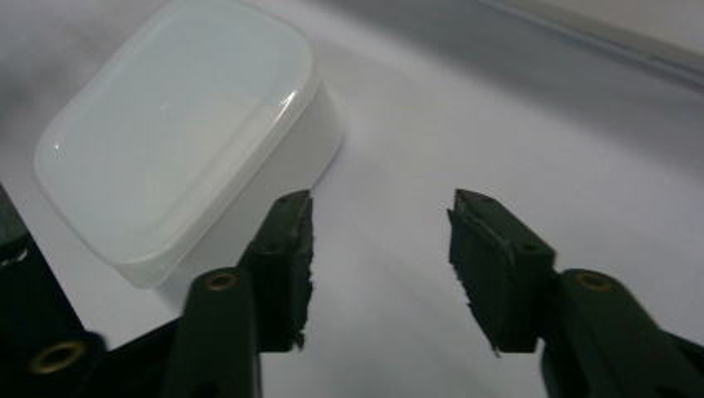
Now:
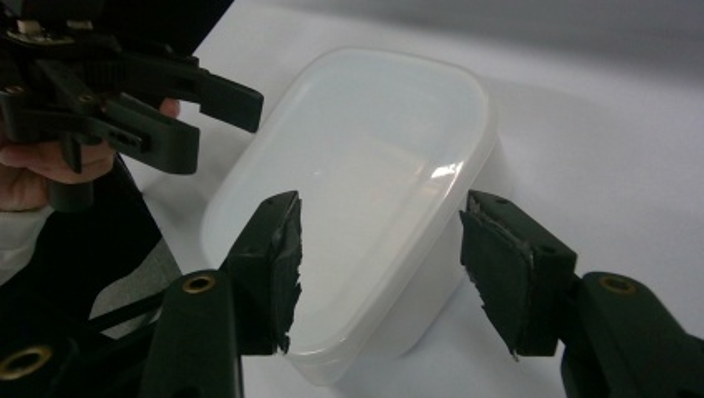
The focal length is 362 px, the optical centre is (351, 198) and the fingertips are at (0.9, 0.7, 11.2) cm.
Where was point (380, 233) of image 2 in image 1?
[211, 158]
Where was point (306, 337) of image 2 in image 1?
[133, 245]
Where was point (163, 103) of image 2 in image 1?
out of view
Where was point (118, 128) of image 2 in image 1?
out of view
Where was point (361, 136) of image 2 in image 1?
[206, 76]
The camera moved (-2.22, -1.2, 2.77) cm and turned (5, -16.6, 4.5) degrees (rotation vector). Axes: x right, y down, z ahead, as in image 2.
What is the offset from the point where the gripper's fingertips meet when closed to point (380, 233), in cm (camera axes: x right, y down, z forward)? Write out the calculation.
Same point in image 1: (211, 158)
Lens distortion: small
Corrected for the turn = (211, 158) rotated by (-5, 16.6, -4.5) degrees = (321, 198)
Shift in x = 321 - 380 = -59 px
Pixels from centre = 321 - 351 = -30 px
Depth = (focal length · move right - pixels from centre · move ahead) / shift = (362 · (-2.22) - (-30) · 2.77) / (-59) = (-803.64 - (-83.1)) / (-59) = -720.54 / (-59) = 12.2 cm
Right of the camera = (x - centre x) · depth / focal length = (380 - 351) · 12.2 / 362 = 1.0 cm
Down from the camera = (y - centre y) · depth / focal length = (233 - 198) · 12.2 / 362 = 1.2 cm
Offset = (right, down, depth) - fingertips = (1.0, 1.2, 12.2) - (0.9, 0.7, 11.2) = (0.1, 0.5, 1.0) cm
Between the fingers? maybe
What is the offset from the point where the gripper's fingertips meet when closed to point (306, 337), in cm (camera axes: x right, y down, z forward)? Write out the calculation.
Same point in image 1: (133, 245)
Lens distortion: small
Corrected for the turn = (133, 245) rotated by (-5, 16.6, -4.5) degrees = (260, 282)
Shift in y = 282 - 337 = -55 px
Pixels from centre = 282 - 198 = 84 px
Depth = (focal length · move down - pixels from centre · move ahead) / shift = (362 · (-1.2) - 84 · 2.77) / (-55) = (-434.4 - 232.68) / (-55) = -667.08 / (-55) = 12.1 cm
Right of the camera = (x - centre x) · depth / focal length = (306 - 351) · 12.1 / 362 = -1.5 cm
Down from the camera = (y - centre y) · depth / focal length = (337 - 198) · 12.1 / 362 = 4.6 cm
Offset = (right, down, depth) - fingertips = (-1.5, 4.6, 12.1) - (0.9, 0.7, 11.2) = (-2.4, 3.9, 0.9) cm
Between the fingers? no
